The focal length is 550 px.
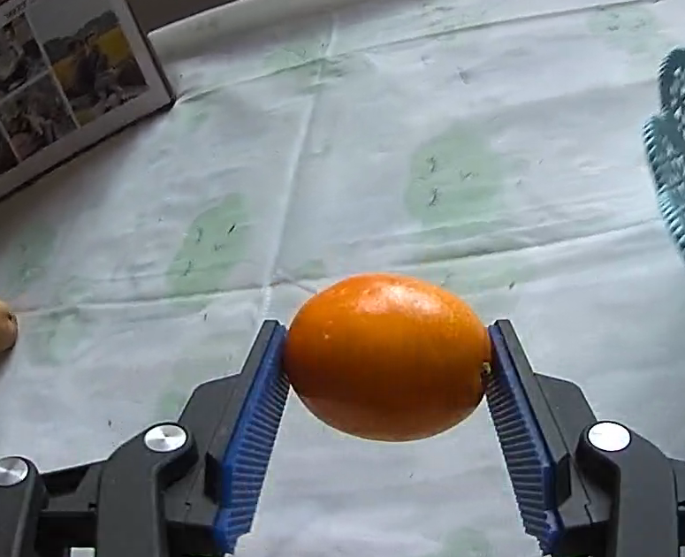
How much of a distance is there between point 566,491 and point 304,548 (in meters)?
0.11

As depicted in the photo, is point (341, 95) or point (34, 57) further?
point (34, 57)

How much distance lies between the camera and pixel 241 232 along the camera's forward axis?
0.27 metres

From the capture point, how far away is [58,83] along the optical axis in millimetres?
368

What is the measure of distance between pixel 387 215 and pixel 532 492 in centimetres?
17.2

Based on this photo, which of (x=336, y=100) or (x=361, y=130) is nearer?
(x=361, y=130)

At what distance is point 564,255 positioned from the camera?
0.632 ft

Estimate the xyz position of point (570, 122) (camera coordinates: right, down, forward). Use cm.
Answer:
(10.9, -7.2, 23.5)

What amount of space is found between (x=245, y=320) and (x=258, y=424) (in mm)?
135

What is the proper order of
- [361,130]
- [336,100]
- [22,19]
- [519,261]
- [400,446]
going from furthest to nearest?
1. [22,19]
2. [336,100]
3. [361,130]
4. [519,261]
5. [400,446]

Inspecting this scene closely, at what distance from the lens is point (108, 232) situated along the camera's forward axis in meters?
0.31

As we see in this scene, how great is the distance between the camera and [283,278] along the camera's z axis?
237 millimetres

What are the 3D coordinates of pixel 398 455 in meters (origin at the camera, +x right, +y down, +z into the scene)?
(0.017, 0.058, 0.169)

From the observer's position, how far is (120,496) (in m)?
0.07

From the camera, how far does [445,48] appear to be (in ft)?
1.01

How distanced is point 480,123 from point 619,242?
102 millimetres

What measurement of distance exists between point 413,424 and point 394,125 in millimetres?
203

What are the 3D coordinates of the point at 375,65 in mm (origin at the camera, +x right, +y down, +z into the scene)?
(20, -133, 322)

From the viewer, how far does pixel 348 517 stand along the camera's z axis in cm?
16.1

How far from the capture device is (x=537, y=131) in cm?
23.9

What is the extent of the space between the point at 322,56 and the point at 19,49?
247 millimetres

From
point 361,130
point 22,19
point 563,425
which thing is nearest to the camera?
point 563,425

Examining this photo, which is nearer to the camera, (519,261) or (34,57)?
(519,261)
